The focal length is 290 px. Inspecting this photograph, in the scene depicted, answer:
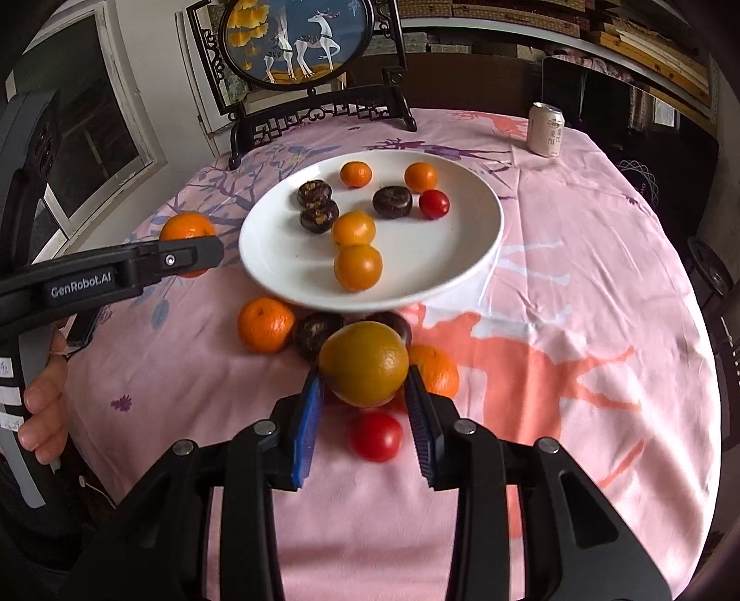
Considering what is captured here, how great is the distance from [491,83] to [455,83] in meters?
0.149

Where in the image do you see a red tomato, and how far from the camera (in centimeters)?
[376,436], 13.8 centimeters

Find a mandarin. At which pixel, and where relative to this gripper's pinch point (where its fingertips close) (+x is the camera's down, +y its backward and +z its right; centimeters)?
[264, 324], offset (-2.1, -6.1, -7.2)

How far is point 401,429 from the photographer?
0.475 feet

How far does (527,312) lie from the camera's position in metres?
0.195

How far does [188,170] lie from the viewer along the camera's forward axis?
114.2 centimetres

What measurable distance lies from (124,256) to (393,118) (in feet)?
2.006

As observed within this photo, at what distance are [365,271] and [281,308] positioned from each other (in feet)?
0.217

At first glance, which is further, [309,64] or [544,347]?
[309,64]

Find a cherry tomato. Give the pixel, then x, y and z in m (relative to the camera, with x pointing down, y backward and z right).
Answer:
(434, 203), at (-0.094, -0.256, 0.065)

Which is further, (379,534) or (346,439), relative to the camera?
(346,439)

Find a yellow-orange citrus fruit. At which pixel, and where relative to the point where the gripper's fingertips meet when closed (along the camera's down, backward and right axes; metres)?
[365,363], offset (-0.014, 0.026, -0.002)

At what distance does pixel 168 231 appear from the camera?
5.23 inches

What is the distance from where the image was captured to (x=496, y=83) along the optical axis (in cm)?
78.5

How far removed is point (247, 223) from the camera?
267mm

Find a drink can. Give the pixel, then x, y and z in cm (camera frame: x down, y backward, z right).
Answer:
(546, 129), at (-28.0, -33.0, 29.3)

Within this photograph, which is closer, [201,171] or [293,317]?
[293,317]

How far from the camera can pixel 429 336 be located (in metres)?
0.198

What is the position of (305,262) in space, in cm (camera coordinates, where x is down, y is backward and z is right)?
(-3.7, -25.7, -5.6)

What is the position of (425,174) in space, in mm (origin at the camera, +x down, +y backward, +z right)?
(-139, -284, 64)

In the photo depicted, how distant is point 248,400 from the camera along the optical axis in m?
0.185

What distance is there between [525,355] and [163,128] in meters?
1.583

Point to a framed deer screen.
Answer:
(296, 41)
